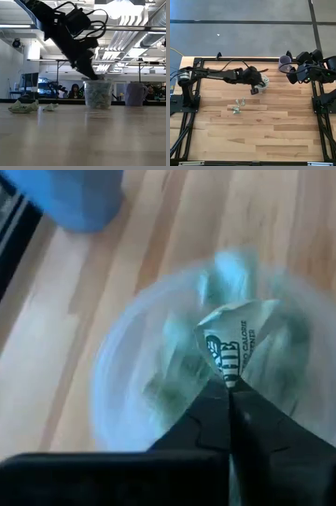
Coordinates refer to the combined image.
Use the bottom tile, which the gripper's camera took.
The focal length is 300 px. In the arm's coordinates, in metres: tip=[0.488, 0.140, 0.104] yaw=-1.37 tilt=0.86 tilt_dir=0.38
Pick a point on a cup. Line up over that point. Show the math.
Cup: pixel (78, 198)
Where the gripper would land: (249, 438)
Error right in the image ≈ -0.120 m
Error up in the image ≈ 0.186 m
Image right, in the arm's axes = (cos(yaw), sin(yaw)) = (cos(-1.37), sin(-1.37)) = (0.199, -0.980)
Image up, in the arm's axes = (-sin(yaw), cos(yaw)) = (0.980, 0.199)
Move = error right · image right + error up · image up = -0.120 · (0.199, -0.980) + 0.186 · (0.980, 0.199) = (0.158, 0.155) m
New position = tip + move = (0.488, 0.140) + (0.158, 0.155) = (0.646, 0.295) m
Distance to move = √(0.158² + 0.155²) = 0.221 m
Lined up before moving (within 0.02 m)? 0.221 ≥ 0.02, so no
